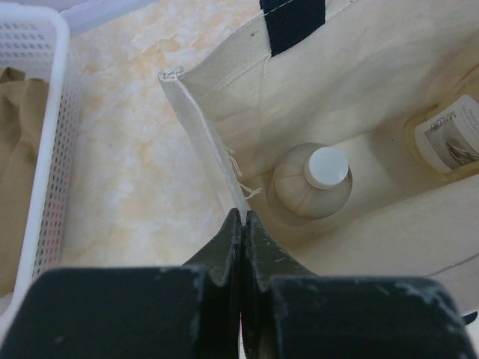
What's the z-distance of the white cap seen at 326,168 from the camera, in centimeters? roughly 22.0 cm
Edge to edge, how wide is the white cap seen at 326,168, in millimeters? roughly 34 mm
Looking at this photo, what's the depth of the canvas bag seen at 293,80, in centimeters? roughly 19.6 cm
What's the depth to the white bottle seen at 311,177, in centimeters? roughly 22.5 cm
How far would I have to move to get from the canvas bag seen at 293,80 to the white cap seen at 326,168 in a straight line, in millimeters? roughly 70 mm
